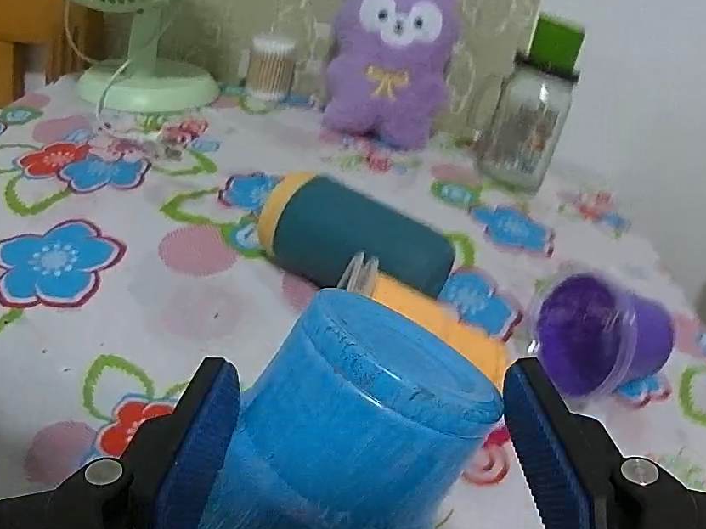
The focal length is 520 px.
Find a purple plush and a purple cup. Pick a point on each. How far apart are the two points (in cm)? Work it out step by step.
Purple plush: pixel (396, 27), depth ≈ 53.2 cm
Purple cup: pixel (589, 329), depth ≈ 31.3 cm
Difference in the image plane ≈ 30.6 cm
Depth difference = 53.2 − 31.3 = 21.9 cm
Total distance = √(difference in the image plane² + depth difference²) = √(30.6² + 21.9²) = 37.6 cm
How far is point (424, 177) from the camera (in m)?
0.520
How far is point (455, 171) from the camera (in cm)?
55.1
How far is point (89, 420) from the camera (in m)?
0.194
